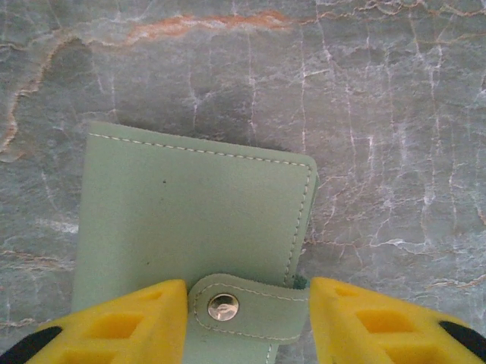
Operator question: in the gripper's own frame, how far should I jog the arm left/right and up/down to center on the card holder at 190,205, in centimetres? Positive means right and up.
[-1.7, 2.8]
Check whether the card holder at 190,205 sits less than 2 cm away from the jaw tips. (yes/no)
no
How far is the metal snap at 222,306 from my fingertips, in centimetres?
0.9
